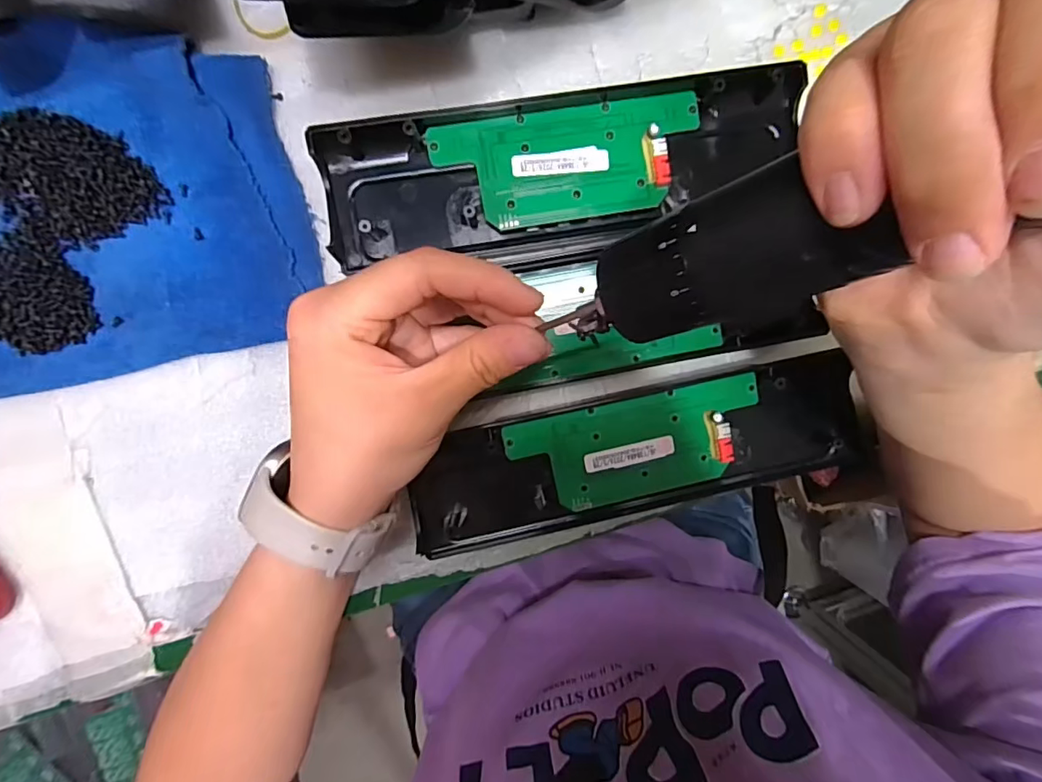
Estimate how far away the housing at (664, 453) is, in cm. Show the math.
Endpoints: (408, 499), (852, 401)
Actual size ≈ 24.7 cm
Size in pixels = √((852 − 408)² + (499 − 401)²) = 455 px
Focal length ≈ 510 px
Depth = focal length × actual size / size in pixels = 510 × 24.7 / 455 = 27.7 cm
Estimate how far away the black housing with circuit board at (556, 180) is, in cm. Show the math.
Endpoints: (328, 205), (797, 141)
Actual size ≈ 24.1 cm
Size in pixels = √((797 − 328)² + (205 − 141)²) = 473 px
Depth = focal length × actual size / size in pixels = 510 × 24.1 / 473 = 26.0 cm
